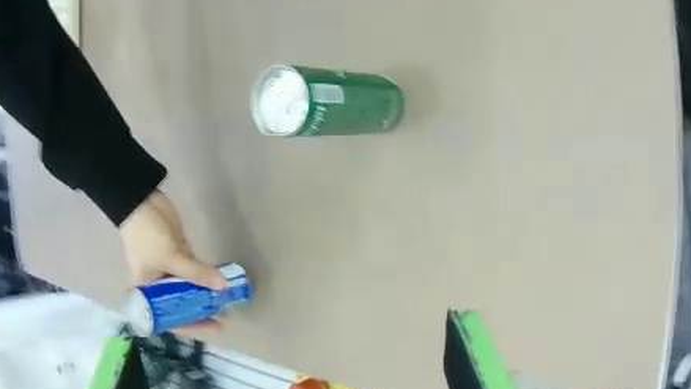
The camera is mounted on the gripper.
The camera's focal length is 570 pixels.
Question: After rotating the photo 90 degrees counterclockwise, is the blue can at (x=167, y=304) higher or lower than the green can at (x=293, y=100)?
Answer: lower

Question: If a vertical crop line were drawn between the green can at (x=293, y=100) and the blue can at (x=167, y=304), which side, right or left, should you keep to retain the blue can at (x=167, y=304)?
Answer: left

